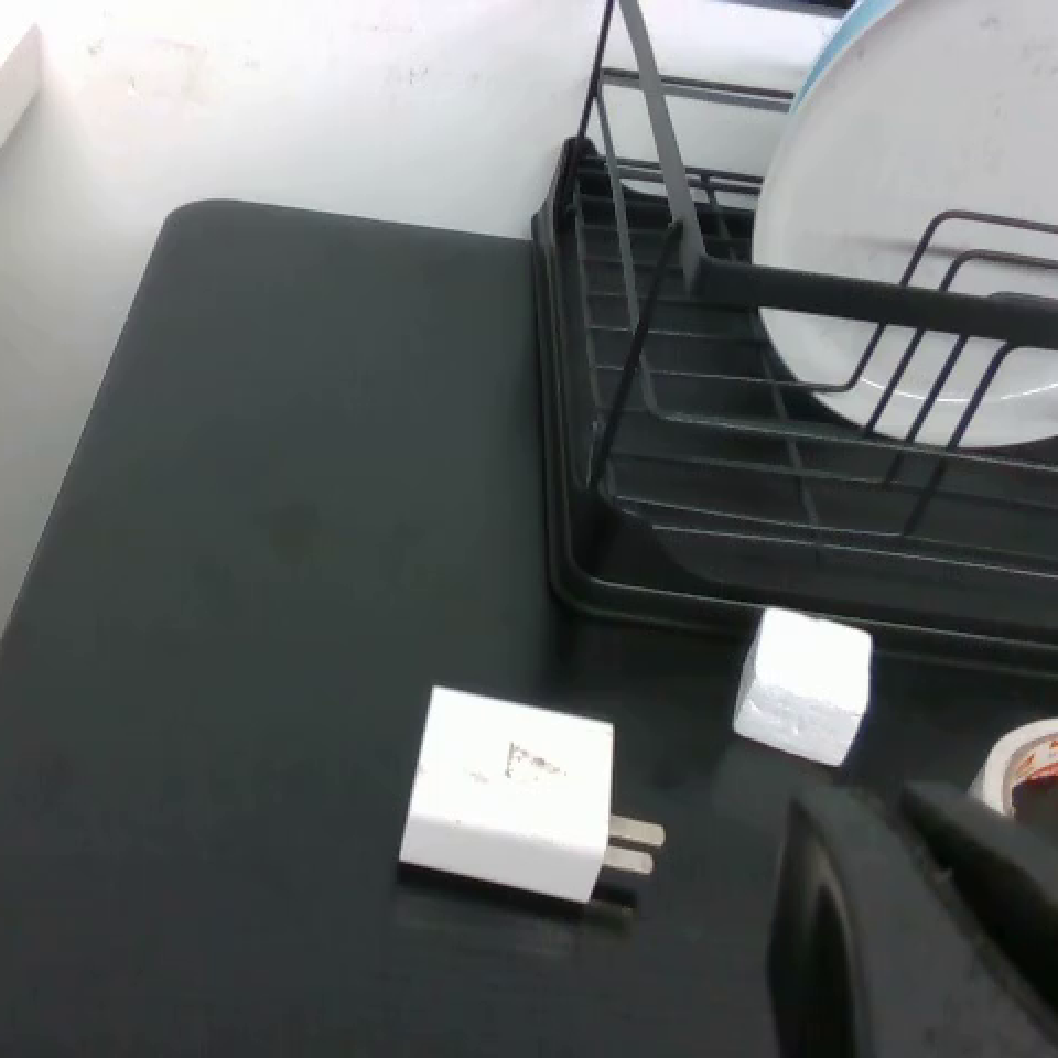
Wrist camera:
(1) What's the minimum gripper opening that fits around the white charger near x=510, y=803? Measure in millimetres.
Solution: approximately 51 millimetres
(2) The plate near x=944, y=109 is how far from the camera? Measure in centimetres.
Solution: approximately 46.5 centimetres
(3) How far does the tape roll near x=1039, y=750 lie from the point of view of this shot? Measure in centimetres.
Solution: approximately 41.3 centimetres
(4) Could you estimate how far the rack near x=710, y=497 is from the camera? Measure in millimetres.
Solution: approximately 486 millimetres
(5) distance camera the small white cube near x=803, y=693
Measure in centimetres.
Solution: approximately 40.7 centimetres
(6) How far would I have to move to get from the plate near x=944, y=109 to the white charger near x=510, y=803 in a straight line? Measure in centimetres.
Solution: approximately 29.3 centimetres
